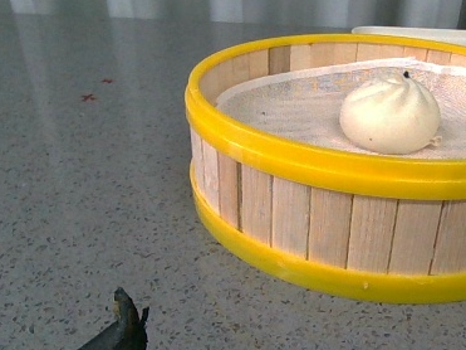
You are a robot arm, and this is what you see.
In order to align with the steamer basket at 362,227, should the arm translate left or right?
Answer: right
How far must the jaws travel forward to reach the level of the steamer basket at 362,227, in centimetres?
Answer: 10.0 cm
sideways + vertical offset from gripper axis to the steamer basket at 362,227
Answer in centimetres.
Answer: right 1.5 cm / down 3.4 cm
